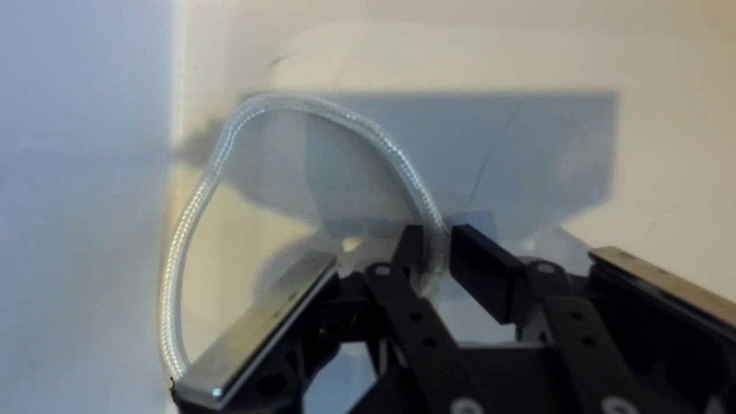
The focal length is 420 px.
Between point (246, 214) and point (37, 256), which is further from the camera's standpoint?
point (246, 214)

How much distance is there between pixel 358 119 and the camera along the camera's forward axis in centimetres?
16.7

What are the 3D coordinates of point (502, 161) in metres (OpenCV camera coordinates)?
(0.053, -0.018, 0.168)

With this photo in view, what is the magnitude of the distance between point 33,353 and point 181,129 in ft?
0.29

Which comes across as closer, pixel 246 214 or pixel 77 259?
pixel 77 259

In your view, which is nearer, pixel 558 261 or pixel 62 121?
pixel 62 121

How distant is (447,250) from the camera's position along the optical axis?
5.59 inches

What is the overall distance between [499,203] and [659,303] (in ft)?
0.23

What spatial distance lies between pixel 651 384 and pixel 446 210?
8.8 cm

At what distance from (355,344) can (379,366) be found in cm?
1.1

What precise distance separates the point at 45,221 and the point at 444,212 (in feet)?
0.43

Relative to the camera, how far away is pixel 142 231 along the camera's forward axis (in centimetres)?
16.4

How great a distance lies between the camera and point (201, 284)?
177mm

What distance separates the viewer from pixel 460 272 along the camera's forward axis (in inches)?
5.47

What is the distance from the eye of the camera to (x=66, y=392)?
0.14 metres

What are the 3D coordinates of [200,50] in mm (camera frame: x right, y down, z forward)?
(-65, -61, 165)

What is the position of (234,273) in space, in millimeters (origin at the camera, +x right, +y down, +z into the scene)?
(-56, 28, 176)

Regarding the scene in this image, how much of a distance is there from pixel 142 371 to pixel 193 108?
4.34 inches

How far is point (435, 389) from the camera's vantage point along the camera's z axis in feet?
0.24

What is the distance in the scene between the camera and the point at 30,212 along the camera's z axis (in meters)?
0.12

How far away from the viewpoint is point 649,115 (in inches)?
6.49
